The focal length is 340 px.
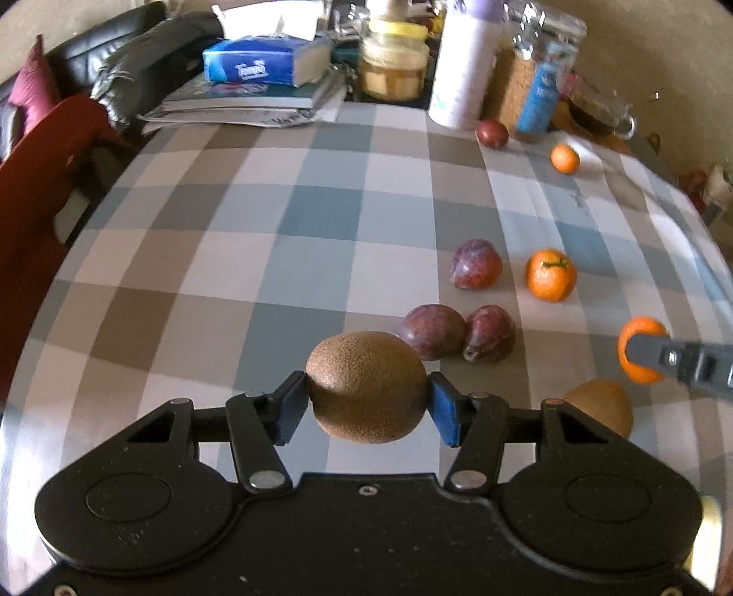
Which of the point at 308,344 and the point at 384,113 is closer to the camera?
the point at 308,344

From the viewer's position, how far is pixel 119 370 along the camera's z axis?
0.623 ft

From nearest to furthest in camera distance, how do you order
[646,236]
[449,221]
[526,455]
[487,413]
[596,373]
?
[487,413], [526,455], [596,373], [449,221], [646,236]

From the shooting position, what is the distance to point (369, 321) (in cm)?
22.8

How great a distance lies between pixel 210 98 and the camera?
0.375 m

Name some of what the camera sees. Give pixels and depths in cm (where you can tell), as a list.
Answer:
- red chair (41,193)
- yellow-lidded jar (394,62): 36.0 cm
- tissue box (266,60): 35.6 cm
- brown kiwi (367,388): 12.3 cm

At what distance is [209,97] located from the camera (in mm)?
375

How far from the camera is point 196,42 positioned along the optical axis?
569 mm

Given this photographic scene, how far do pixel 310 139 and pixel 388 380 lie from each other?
310 mm

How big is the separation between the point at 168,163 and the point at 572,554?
42.8cm

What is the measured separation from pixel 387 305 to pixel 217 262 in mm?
134

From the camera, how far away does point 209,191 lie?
291mm

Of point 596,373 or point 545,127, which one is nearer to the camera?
point 596,373

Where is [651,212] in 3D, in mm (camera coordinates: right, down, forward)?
(388, -118, 340)

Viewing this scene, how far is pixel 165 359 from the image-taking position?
19.9cm

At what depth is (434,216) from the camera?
0.947ft

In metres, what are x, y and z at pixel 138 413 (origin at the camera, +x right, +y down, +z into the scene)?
(-0.150, 0.075, 0.176)

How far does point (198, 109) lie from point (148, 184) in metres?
0.163
